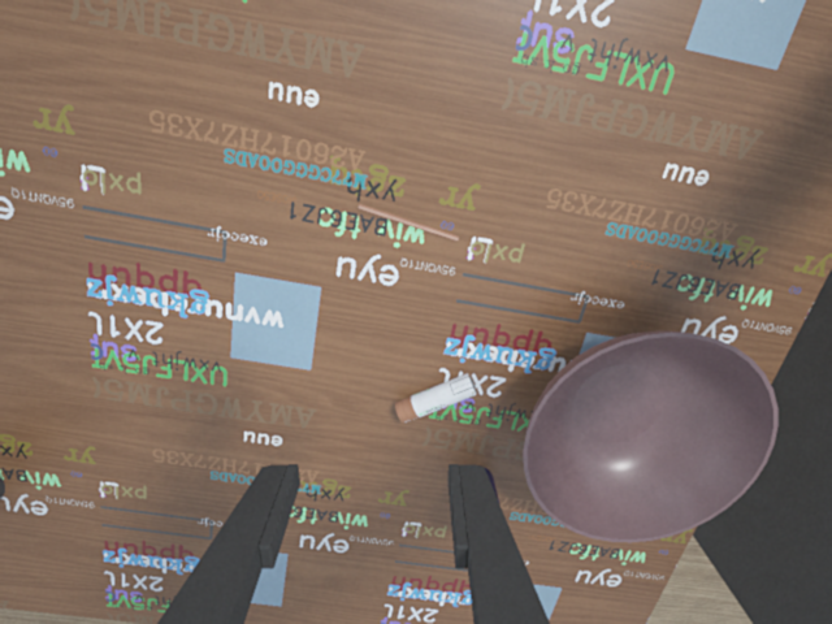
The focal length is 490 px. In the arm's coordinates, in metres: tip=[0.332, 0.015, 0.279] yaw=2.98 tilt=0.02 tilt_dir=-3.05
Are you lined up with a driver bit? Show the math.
Driver bit: pixel (408, 222)
Where the gripper would land: (395, 232)
Gap right in the picture ≈ 0.010 m
Gap up in the picture ≈ 0.008 m
Picture right, in the arm's axes = (cos(yaw), sin(yaw)) = (cos(2.98), sin(2.98)) = (-0.987, 0.161)
Picture up, in the arm's axes = (-sin(yaw), cos(yaw)) = (-0.161, -0.987)
Move = gap right × picture right + gap up × picture up = 0.010 × (-0.987, 0.161) + 0.008 × (-0.161, -0.987) = (-0.011, -0.006) m
Goal = tip + move = (0.332, 0.015) + (-0.011, -0.006) = (0.321, 0.009) m
Distance to move = √((-0.011)² + (-0.006)²) = 0.013 m
Lined up (within 0.02 m)? 0.013 < 0.02, so yes
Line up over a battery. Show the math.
Battery: pixel (436, 398)
Where the gripper would land: (395, 232)
Gap right in the picture ≈ 0.030 m
Gap up in the picture ≈ -0.130 m
Picture right, in the arm's axes = (cos(yaw), sin(yaw)) = (cos(2.98), sin(2.98)) = (-0.987, 0.161)
Picture up, in the arm's axes = (-sin(yaw), cos(yaw)) = (-0.161, -0.987)
Move = gap right × picture right + gap up × picture up = 0.030 × (-0.987, 0.161) + (-0.130) × (-0.161, -0.987) = (-0.009, 0.133) m
Goal = tip + move = (0.332, 0.015) + (-0.009, 0.133) = (0.323, 0.148) m
Distance to move = √((-0.009)² + 0.133²) = 0.133 m
Lined up to begin with (within 0.02 m)? 0.133 ≥ 0.02, so no
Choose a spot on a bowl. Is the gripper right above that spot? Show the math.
Bowl: pixel (649, 436)
Where the gripper would land: (395, 232)
Gap right in the picture ≈ 0.214 m
Gap up in the picture ≈ -0.178 m
Picture right, in the arm's axes = (cos(yaw), sin(yaw)) = (cos(2.98), sin(2.98)) = (-0.987, 0.161)
Picture up, in the arm's axes = (-sin(yaw), cos(yaw)) = (-0.161, -0.987)
Move = gap right × picture right + gap up × picture up = 0.214 × (-0.987, 0.161) + (-0.178) × (-0.161, -0.987) = (-0.183, 0.210) m
Goal = tip + move = (0.332, 0.015) + (-0.183, 0.210) = (0.149, 0.225) m
Distance to move = √((-0.183)² + 0.210²) = 0.279 m
Lined up (within 0.02 m)? 0.279 ≥ 0.02, so no
